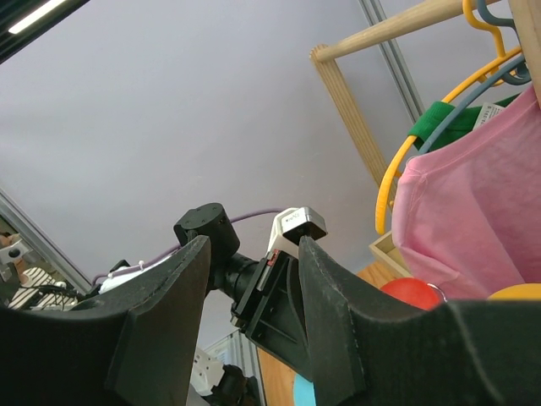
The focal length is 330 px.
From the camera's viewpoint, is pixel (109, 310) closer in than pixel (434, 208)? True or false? true
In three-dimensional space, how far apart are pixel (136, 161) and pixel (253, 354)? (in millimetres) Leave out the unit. 605
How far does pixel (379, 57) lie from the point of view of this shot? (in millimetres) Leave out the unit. 850
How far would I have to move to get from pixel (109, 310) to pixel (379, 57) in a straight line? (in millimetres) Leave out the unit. 935
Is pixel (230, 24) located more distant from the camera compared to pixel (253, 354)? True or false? false
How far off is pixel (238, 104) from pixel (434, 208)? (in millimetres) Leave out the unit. 608
